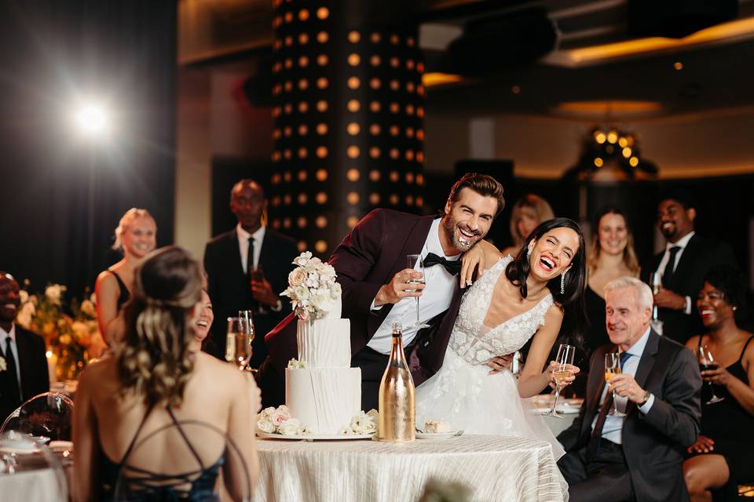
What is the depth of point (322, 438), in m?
3.146
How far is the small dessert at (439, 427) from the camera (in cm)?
327.0
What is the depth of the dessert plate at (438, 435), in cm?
322.7
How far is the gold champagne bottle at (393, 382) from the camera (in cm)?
308.6
